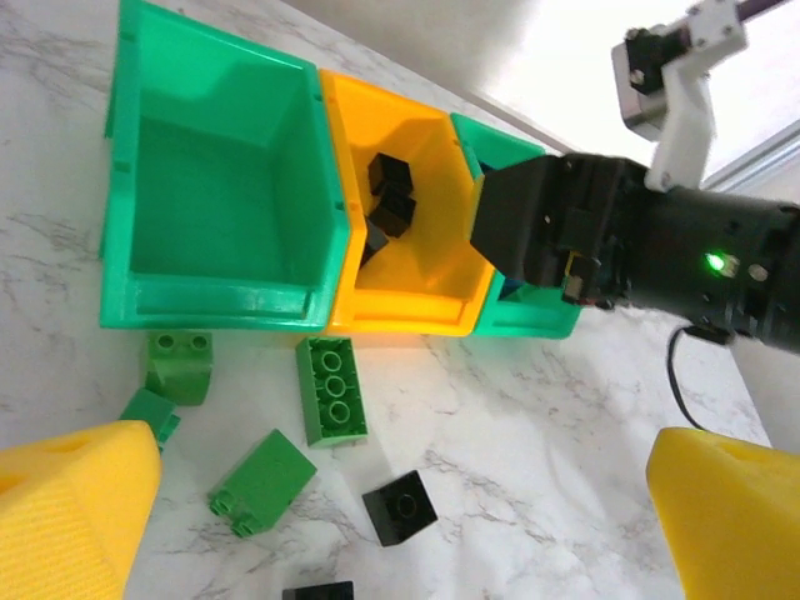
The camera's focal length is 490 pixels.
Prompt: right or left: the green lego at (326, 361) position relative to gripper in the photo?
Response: Left

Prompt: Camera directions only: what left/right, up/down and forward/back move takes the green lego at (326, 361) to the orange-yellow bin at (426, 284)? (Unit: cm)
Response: 6.9 centimetres right, 5.2 centimetres up, 9.3 centimetres forward

